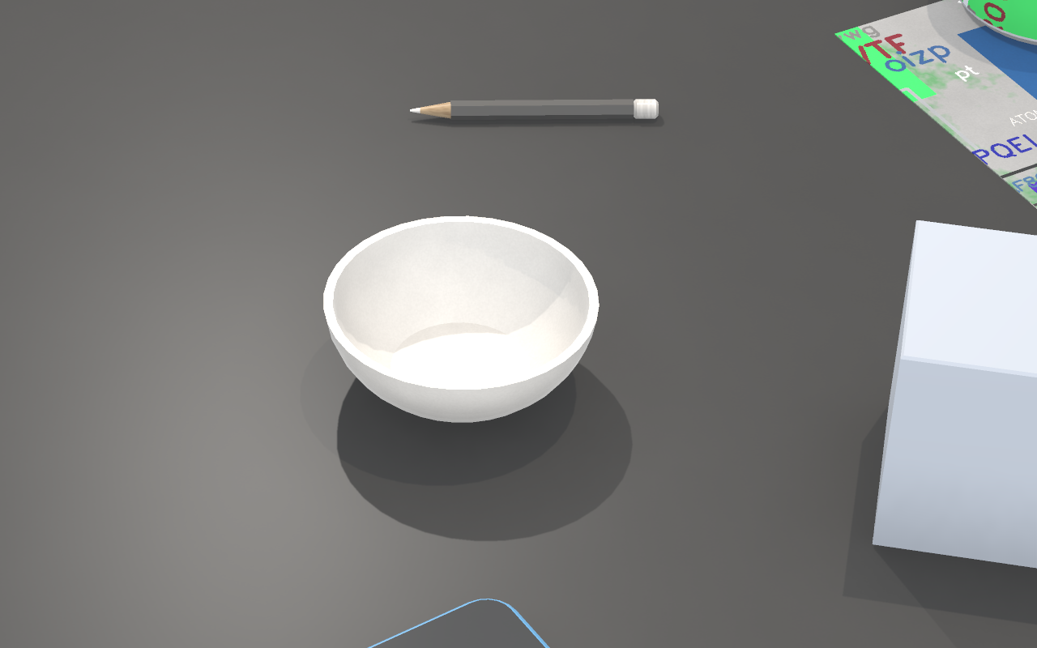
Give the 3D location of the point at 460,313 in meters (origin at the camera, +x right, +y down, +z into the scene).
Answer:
(-0.019, -0.004, 0.873)

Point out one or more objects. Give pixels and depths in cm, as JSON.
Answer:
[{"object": "bowl", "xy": [461, 316], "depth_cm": 87.3}]

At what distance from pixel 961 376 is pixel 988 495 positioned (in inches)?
1.80

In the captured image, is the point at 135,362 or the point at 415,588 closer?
the point at 415,588

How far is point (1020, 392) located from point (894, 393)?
37 millimetres

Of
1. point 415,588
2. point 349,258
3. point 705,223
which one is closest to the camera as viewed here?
point 415,588

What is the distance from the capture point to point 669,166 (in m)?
0.949

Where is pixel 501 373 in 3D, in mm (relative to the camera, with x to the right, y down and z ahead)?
(-5, 16, 853)

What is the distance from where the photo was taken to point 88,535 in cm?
79.7

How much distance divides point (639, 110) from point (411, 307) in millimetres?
144

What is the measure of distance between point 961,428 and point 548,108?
0.255 meters

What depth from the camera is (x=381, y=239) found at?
0.860m

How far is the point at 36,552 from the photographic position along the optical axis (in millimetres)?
791

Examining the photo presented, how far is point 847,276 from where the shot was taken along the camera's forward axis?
2.960ft

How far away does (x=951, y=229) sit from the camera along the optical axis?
80.0cm

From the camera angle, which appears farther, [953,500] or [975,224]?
[975,224]

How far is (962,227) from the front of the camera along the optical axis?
0.801 meters

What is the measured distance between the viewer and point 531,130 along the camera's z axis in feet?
3.161
